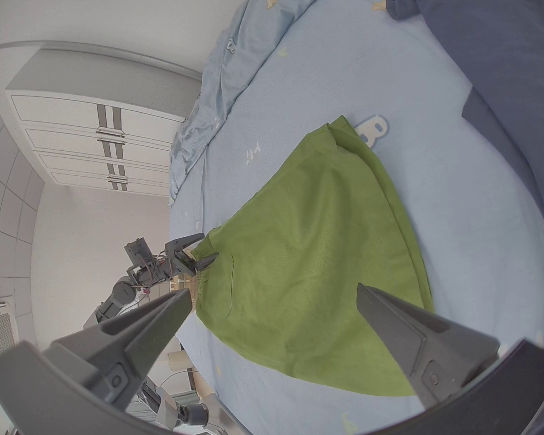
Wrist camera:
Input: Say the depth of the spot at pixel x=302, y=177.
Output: 7.3 inches.
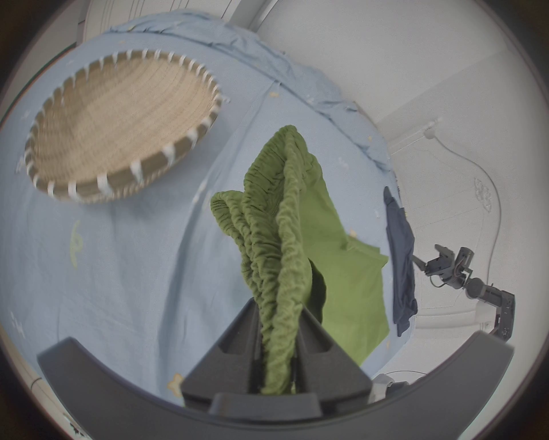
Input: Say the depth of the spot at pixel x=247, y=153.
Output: 9.6 inches.
